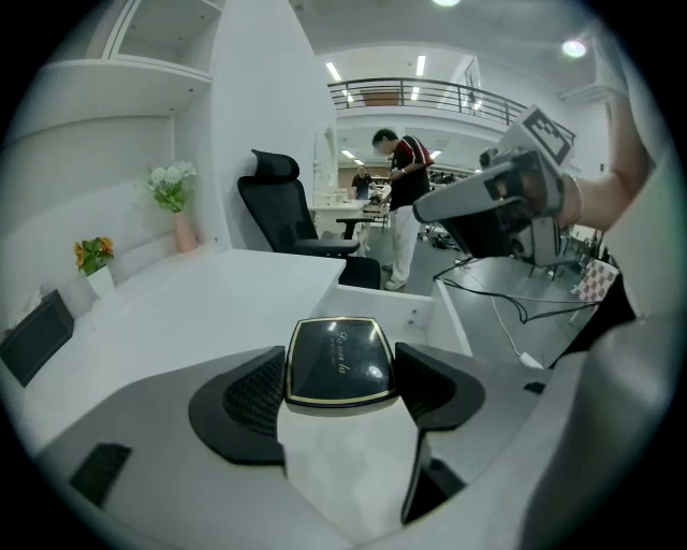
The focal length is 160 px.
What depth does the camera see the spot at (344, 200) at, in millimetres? I'd say 1794 millimetres.
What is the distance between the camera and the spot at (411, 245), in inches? Looks like 54.6 inches.
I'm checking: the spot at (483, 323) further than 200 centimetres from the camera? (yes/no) no
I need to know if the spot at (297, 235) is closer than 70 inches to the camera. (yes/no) yes
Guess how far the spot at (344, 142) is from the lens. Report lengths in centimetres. Maybe 365.5 centimetres.
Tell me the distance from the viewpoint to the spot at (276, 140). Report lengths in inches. Its depth is about 32.5 inches.
